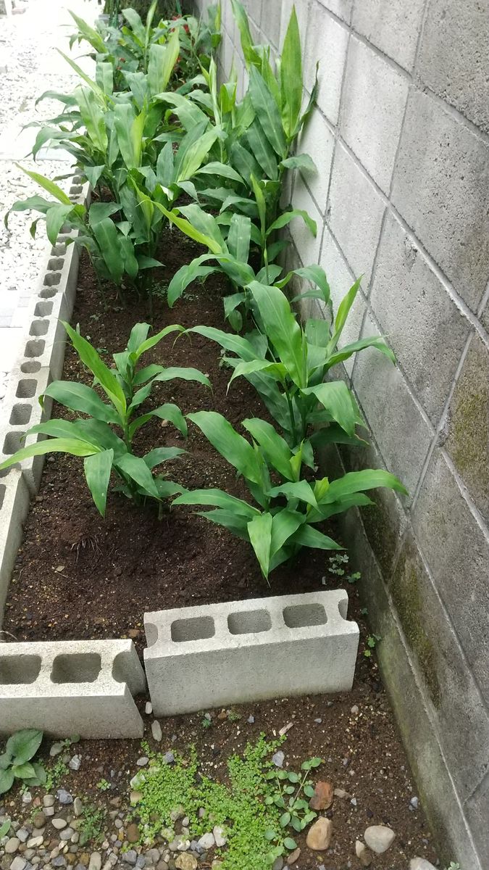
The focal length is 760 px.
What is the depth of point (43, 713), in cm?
132.9
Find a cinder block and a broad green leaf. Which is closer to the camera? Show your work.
Cinder block: pixel (249, 651), depth ≈ 133.0 cm
Broad green leaf: pixel (290, 75), depth ≈ 188.0 cm
Comparison: 133.0 < 188.0
Closer to the camera: cinder block
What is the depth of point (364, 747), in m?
1.366
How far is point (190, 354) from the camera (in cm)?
210.6
